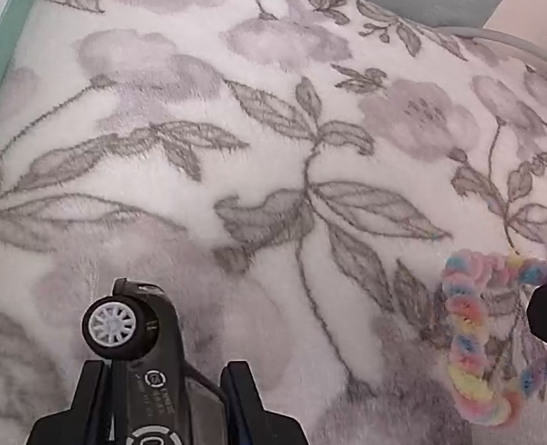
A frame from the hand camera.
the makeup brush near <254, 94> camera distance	not in this picture
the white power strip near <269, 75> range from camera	can't see any white power strip
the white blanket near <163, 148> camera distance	0.183 m
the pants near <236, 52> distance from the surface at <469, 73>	no pants in this image
